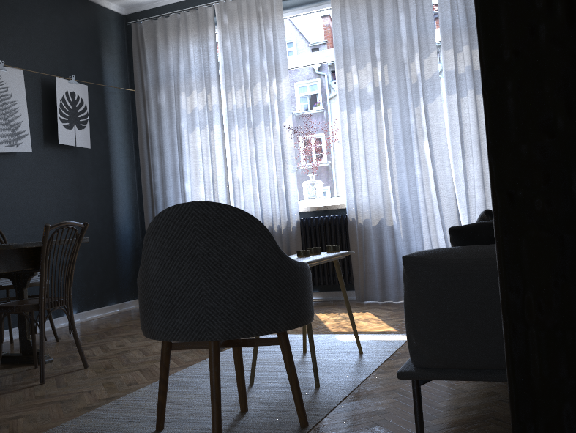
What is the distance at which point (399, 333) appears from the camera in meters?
3.92

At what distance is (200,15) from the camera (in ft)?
19.6

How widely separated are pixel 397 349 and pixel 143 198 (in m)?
3.54

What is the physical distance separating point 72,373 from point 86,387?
0.40 meters

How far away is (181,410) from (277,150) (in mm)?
3388

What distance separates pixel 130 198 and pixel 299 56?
2.16 m

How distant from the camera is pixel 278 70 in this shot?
5.67m

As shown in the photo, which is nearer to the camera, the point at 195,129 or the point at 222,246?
the point at 222,246

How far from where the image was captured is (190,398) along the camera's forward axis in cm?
278

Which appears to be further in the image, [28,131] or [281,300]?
[28,131]

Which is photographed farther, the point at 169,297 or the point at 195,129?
the point at 195,129

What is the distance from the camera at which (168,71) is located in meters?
6.16

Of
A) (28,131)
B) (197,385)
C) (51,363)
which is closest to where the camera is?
(197,385)

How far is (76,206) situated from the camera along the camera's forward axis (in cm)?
568

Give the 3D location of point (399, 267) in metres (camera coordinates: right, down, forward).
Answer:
(0.91, 0.41, 5.33)

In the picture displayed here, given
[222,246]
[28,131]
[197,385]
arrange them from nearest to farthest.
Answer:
1. [222,246]
2. [197,385]
3. [28,131]

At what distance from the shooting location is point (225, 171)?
592 centimetres

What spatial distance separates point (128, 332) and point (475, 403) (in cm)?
303

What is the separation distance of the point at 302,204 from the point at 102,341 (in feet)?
7.63

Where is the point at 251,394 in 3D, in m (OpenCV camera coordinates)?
(-0.16, 0.76, 2.77)

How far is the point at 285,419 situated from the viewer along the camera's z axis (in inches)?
93.7

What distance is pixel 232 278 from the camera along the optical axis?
2.10 m

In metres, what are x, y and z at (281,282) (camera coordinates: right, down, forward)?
(-0.02, 0.22, 2.18)
